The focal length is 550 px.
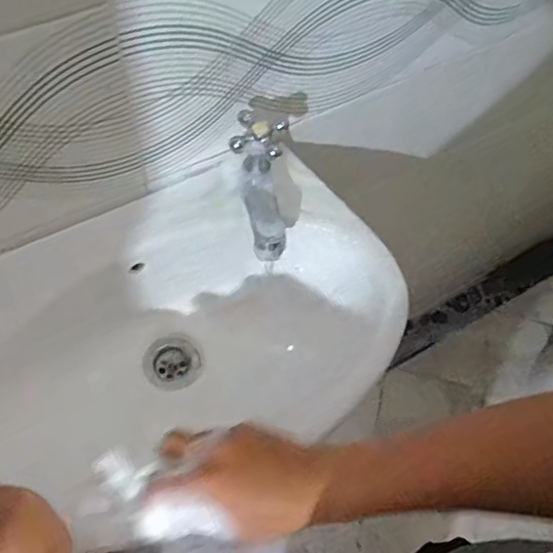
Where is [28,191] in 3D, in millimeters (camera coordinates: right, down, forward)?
(-229, -78, 494)

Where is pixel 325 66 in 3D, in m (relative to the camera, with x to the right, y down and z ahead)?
(0.051, -0.218, 0.575)

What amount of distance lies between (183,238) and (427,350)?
3.668ft

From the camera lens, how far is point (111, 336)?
0.598 m

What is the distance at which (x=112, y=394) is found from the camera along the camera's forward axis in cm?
58.5

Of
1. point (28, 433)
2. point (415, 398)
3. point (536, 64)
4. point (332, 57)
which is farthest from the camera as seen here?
point (415, 398)

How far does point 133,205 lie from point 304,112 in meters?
0.212

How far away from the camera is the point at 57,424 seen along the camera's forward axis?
0.535 meters

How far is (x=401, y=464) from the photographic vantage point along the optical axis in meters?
0.393

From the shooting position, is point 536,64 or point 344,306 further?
point 536,64

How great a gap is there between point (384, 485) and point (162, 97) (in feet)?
1.190

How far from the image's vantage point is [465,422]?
394 mm

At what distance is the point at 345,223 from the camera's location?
0.562 m

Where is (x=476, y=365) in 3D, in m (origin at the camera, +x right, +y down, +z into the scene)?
(0.538, 0.241, 1.549)

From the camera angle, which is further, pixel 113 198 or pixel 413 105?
pixel 413 105

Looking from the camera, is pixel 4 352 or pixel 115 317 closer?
pixel 4 352

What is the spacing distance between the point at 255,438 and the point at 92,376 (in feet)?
0.814

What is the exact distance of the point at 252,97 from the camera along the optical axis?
54.6 centimetres

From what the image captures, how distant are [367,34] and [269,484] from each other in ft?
1.482

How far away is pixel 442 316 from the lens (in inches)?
62.34

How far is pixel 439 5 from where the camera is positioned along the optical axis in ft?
1.959

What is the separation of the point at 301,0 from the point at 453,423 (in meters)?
0.374

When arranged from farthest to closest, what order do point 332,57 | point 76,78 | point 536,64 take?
point 536,64, point 332,57, point 76,78
